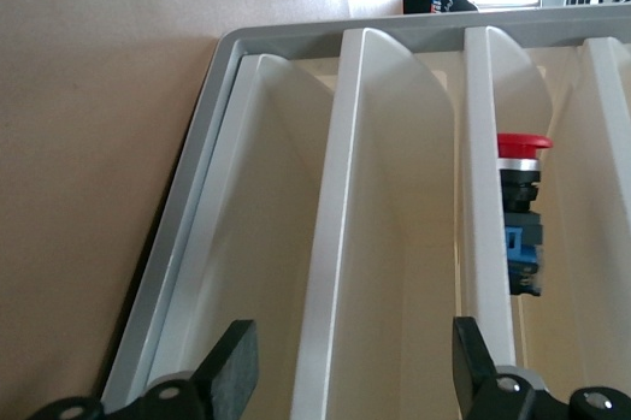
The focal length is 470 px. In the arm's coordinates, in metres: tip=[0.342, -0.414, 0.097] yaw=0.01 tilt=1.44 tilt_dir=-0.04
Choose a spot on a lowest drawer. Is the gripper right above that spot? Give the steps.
Lowest drawer: at (272, 266)
Spot straight below the gripper: (89, 323)
Gap right in the image ≈ 0.112 m
Gap up in the image ≈ -0.016 m, ignoring height (the point only appears above the landing spot because of the viewpoint)
Image right, in the arm's axes = (cos(yaw), sin(yaw)) = (cos(0.01), sin(0.01)) = (1.000, 0.010)
Image up, in the arm's axes = (-sin(yaw), cos(yaw)) = (-0.010, 1.000)
Move = gap right · image right + gap up · image up = 0.112 · (1.000, 0.010) + (-0.016) · (-0.010, 1.000) = (0.112, -0.015) m
Target = tip + move = (0.342, -0.414) + (0.112, -0.015) = (0.454, -0.429) m
Length of the move = √(0.112² + (-0.015)²) = 0.113 m
Lined up (within 0.02 m)? 0.113 ≥ 0.02, so no
